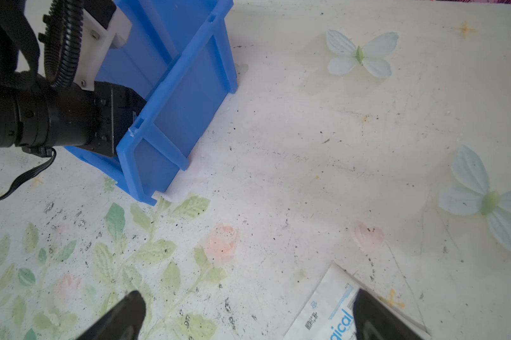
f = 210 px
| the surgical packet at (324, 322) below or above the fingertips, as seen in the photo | below |
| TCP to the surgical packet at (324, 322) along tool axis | 3.0 inches |
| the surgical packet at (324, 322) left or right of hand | right |
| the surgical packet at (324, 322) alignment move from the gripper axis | 3.3 inches to the right / 5.6 inches down |
